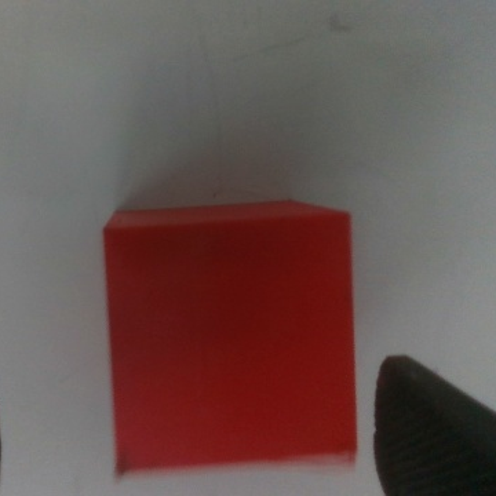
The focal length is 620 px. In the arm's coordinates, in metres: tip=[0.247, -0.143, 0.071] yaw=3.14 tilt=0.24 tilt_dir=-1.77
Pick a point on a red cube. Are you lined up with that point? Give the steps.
Red cube: at (230, 331)
Spot straight below the gripper: (192, 392)
Gap right in the picture ≈ 0.008 m
Gap up in the picture ≈ 0.012 m
Picture right, in the arm's axes = (cos(yaw), sin(yaw)) = (cos(3.14), sin(3.14)) = (-1.000, 0.002)
Picture up, in the arm's axes = (-sin(yaw), cos(yaw)) = (-0.002, -1.000)
Move = gap right × picture right + gap up × picture up = 0.008 × (-1.000, 0.002) + 0.012 × (-0.002, -1.000) = (-0.008, -0.012) m
New position = tip + move = (0.247, -0.143) + (-0.008, -0.012) = (0.239, -0.155) m
Distance to move = √((-0.008)² + (-0.012)²) = 0.014 m
Lined up (within 0.02 m)? 0.014 < 0.02, so yes
